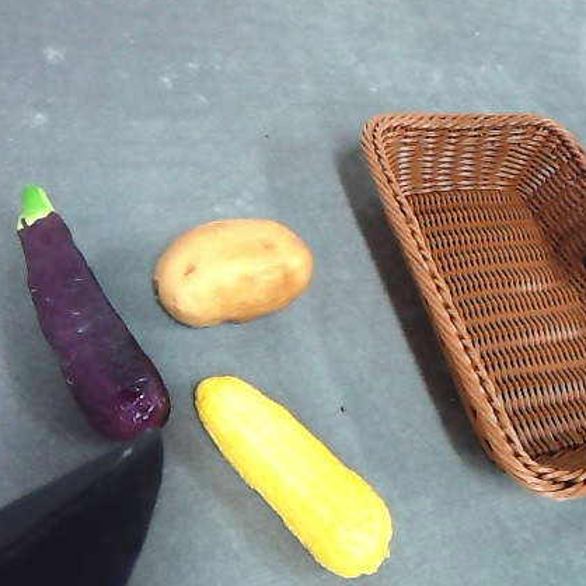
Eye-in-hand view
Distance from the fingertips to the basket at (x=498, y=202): 44 cm.
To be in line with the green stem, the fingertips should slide 20 cm left.
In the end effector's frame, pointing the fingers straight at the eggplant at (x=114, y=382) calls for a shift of 13 cm left and 7 cm down.
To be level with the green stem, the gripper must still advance 26 cm.
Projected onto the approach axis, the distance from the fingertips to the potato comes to 24 cm.
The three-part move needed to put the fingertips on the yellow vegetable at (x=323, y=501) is 3 cm left, 12 cm down and 15 cm forward.
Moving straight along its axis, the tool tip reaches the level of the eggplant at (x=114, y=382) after 17 cm.
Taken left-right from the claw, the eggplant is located 13 cm left.
